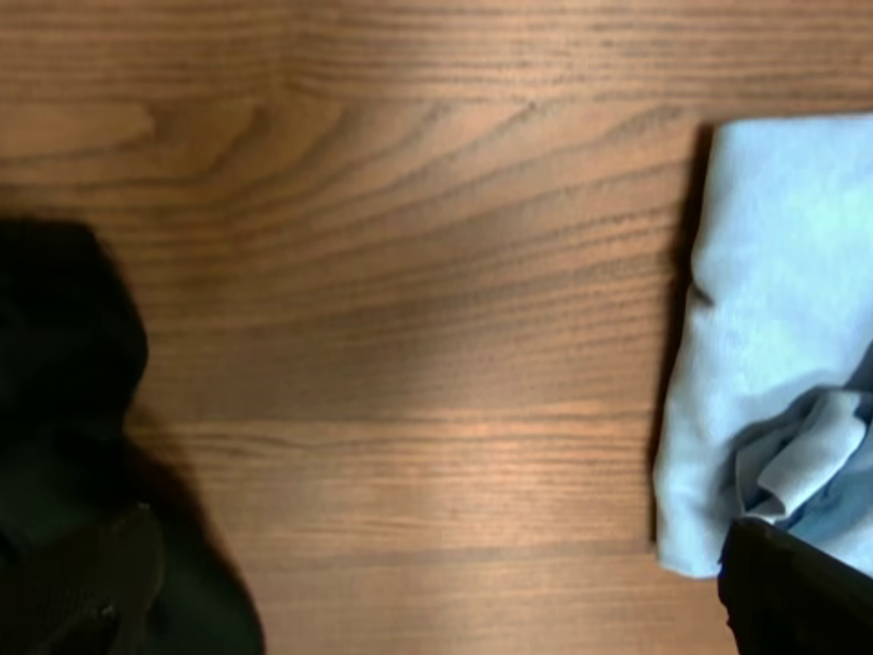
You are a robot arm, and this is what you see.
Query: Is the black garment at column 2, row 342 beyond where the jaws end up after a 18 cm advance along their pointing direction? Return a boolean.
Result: false
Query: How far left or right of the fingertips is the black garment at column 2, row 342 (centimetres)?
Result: left: 14.7 cm
